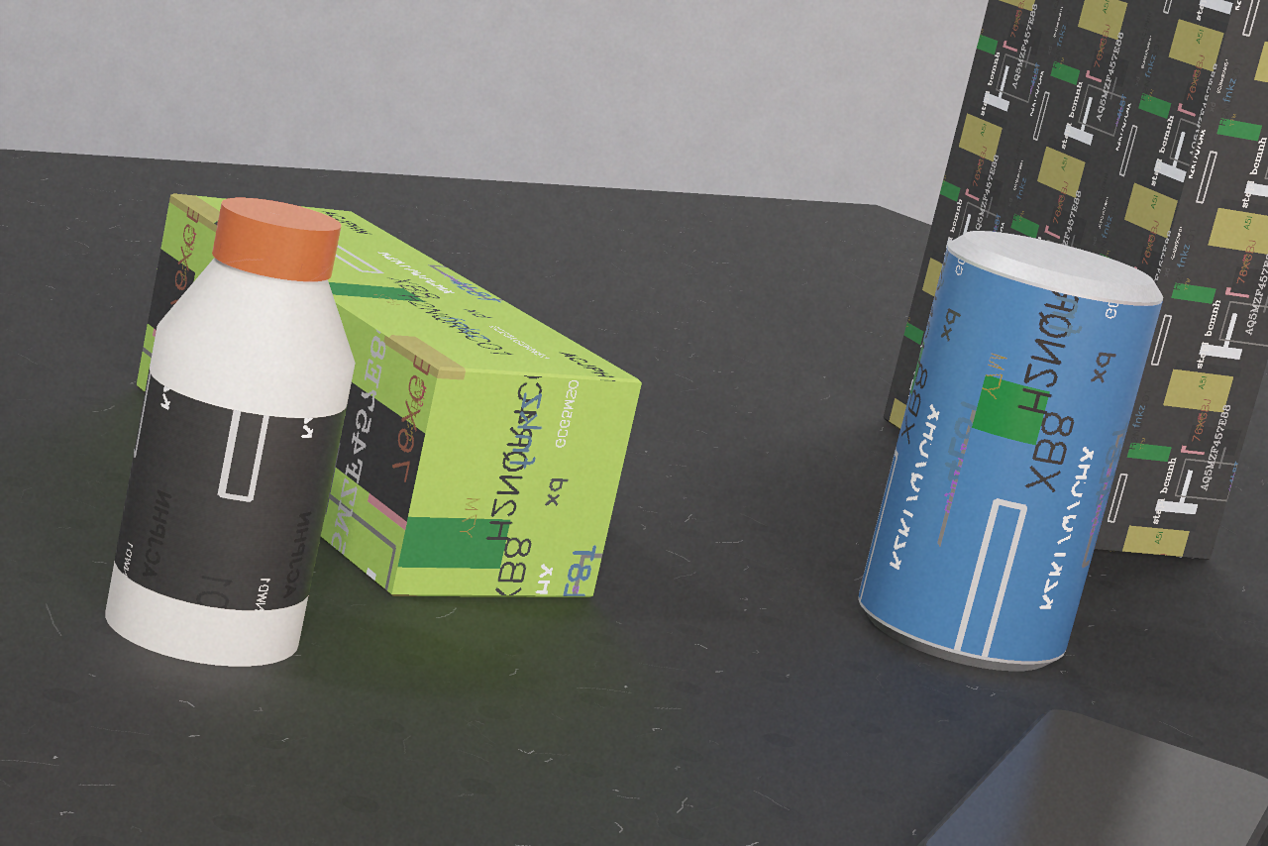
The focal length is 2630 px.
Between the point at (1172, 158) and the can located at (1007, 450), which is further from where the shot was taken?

the point at (1172, 158)

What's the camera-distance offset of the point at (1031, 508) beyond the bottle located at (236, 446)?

134 millimeters

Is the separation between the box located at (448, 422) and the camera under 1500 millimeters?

yes

